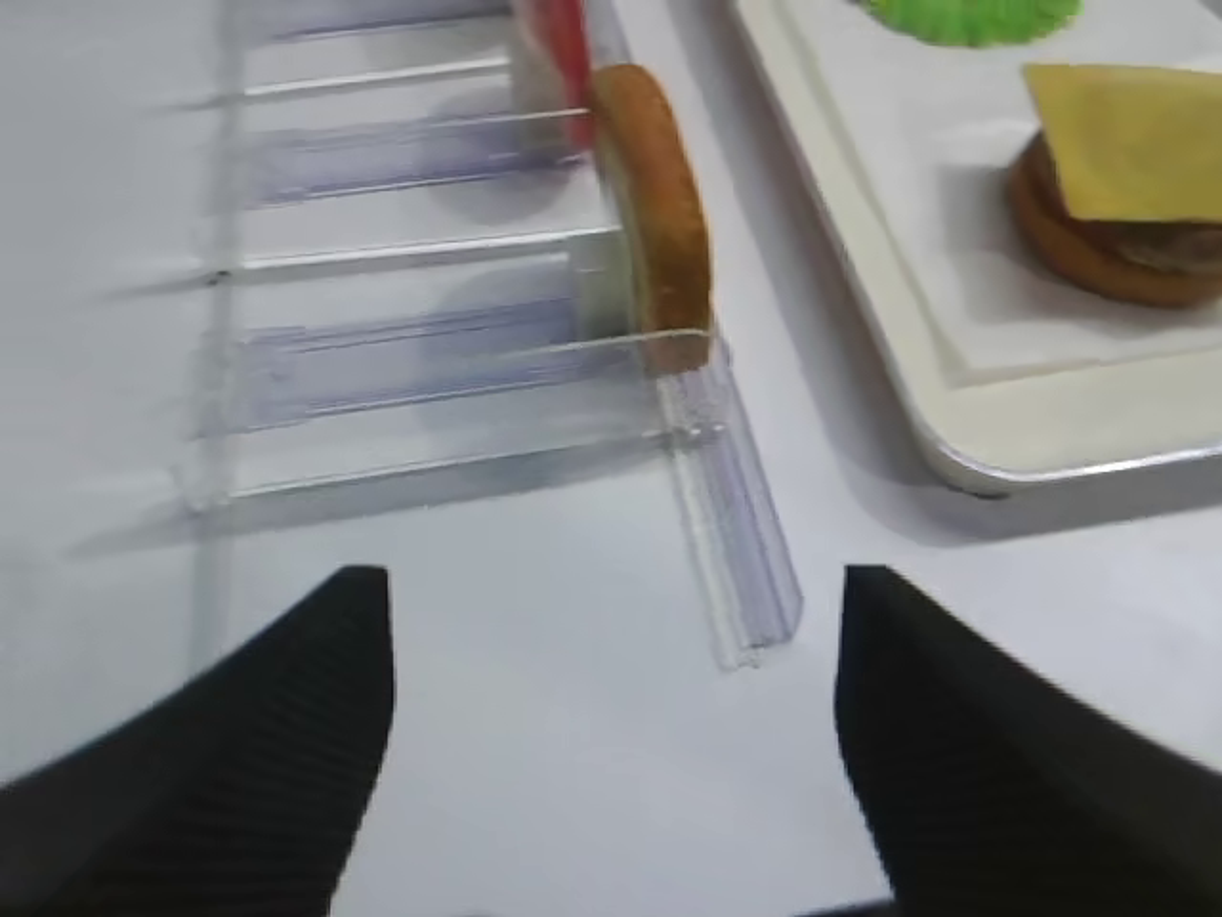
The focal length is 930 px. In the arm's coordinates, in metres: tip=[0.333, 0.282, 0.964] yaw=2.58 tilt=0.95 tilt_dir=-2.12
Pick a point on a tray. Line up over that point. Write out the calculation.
Tray: pixel (1003, 434)
Going straight down, the gripper lands at: (624, 837)
Error right in the image ~ 0.127 m
Error up in the image ~ 0.120 m
Image right, in the arm's axes = (cos(yaw), sin(yaw)) = (cos(2.58), sin(2.58)) = (-0.846, 0.533)
Image up, in the arm's axes = (-sin(yaw), cos(yaw)) = (-0.533, -0.846)
Move = error right * image right + error up * image up = 0.127 * (-0.846, 0.533) + 0.120 * (-0.533, -0.846) = (-0.171, -0.034) m
Goal = tip + move = (0.333, 0.282) + (-0.171, -0.034) = (0.162, 0.248) m
Length of the move = sqrt((-0.171)**2 + (-0.034)**2) = 0.174 m
Lined up before moving (within 0.02 m)? 0.174 >= 0.02, so no
